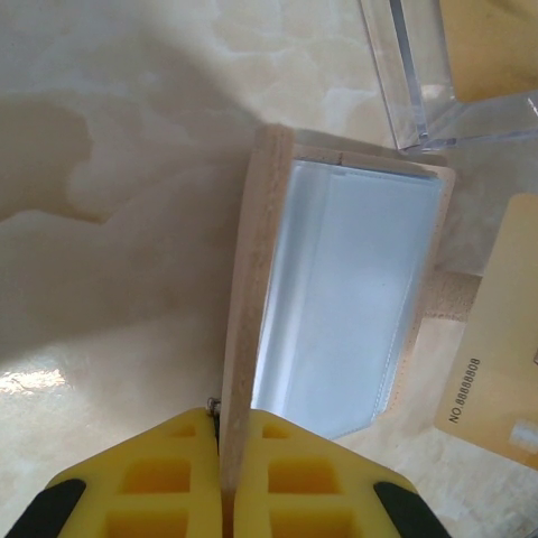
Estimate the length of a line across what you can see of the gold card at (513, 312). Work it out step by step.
Physical size ≈ 8.6 cm
Opposite edges: (513, 197), (513, 460)
Size in the image = 460 - 197 = 263 px
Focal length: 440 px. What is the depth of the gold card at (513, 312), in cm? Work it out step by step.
Depth = focal length · physical size / size in the image = 440 · 8.6 / 263 = 14.4 cm
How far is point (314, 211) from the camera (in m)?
0.127
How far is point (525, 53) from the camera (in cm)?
12.9
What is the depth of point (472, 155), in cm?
17.6
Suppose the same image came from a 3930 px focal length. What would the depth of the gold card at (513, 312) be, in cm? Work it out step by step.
Depth = focal length · physical size / size in the image = 3930 · 8.6 / 263 = 128.5 cm
